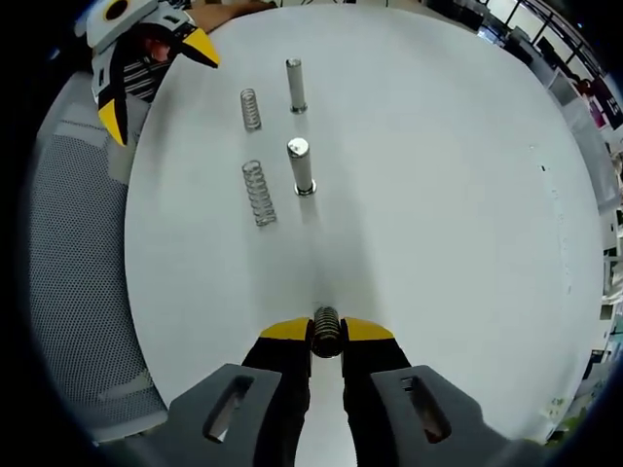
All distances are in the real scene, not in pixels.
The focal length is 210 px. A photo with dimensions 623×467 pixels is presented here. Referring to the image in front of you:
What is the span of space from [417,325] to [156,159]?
0.299 metres

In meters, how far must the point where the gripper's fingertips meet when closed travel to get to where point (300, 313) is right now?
0.020

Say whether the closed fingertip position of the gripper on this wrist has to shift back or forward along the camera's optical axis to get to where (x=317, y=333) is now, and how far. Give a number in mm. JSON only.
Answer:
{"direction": "back", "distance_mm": 22}

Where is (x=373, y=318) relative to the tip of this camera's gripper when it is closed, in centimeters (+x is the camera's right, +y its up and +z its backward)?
(3.5, -0.1, -0.8)

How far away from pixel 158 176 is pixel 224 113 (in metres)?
0.096

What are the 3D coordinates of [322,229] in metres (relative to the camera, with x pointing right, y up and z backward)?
(0.003, 0.001, -0.147)

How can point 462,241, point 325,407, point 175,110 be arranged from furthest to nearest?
point 175,110 → point 462,241 → point 325,407

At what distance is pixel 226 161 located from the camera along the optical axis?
161 mm

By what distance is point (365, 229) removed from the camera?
0.482ft

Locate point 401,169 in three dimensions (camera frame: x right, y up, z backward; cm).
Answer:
(6.9, 5.1, -15.6)

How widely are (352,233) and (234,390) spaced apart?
122 millimetres

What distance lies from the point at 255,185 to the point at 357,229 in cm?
8.5

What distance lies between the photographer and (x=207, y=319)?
135mm

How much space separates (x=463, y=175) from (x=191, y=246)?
25.2 cm

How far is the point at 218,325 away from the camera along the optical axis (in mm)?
134

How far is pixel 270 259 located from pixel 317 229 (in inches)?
1.60

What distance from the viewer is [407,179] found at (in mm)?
155

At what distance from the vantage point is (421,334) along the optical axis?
130 mm

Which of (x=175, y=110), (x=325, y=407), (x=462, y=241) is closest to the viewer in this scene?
(x=325, y=407)

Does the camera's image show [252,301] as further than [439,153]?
No

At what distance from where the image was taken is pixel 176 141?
169 millimetres

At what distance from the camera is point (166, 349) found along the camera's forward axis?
128 mm

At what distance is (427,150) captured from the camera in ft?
0.527

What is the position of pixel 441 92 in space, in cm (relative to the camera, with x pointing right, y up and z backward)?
(15.3, 17.2, -17.9)

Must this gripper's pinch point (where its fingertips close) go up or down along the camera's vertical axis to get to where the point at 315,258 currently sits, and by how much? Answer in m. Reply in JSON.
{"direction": "up", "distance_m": 0.043}
